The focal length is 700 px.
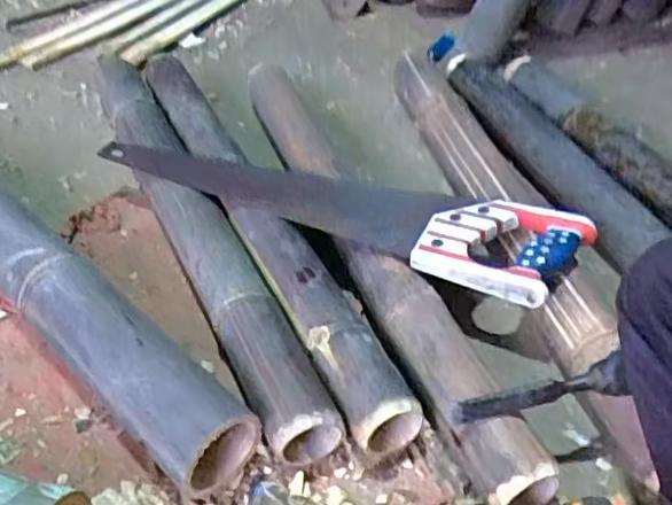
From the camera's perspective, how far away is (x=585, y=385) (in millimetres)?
525

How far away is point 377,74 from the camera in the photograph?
1057mm

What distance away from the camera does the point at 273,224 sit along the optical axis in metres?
0.68

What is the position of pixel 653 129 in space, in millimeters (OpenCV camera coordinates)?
(398, -155, 877)

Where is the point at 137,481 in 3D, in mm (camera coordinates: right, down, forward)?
(-154, 177, 540)

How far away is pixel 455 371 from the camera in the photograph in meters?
0.55

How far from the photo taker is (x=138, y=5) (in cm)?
126.3

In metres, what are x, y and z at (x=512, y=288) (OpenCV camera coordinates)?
(0.151, 0.031, 0.600)

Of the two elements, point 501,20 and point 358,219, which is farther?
point 501,20

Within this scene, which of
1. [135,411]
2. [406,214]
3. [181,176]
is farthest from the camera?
[181,176]

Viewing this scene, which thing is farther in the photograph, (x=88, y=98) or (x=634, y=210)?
(x=88, y=98)

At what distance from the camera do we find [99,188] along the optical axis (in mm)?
818

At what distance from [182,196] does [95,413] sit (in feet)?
0.78

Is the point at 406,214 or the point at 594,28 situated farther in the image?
the point at 594,28

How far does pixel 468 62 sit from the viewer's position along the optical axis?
92.9cm

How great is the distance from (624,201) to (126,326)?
49.4 cm

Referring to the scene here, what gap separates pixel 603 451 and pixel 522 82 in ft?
1.65

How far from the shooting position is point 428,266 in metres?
0.63

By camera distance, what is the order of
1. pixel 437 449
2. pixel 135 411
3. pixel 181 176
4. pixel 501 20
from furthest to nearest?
pixel 501 20 → pixel 181 176 → pixel 437 449 → pixel 135 411

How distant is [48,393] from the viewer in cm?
59.6

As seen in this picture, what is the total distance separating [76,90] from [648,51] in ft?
2.71

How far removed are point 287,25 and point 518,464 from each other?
34.91 inches
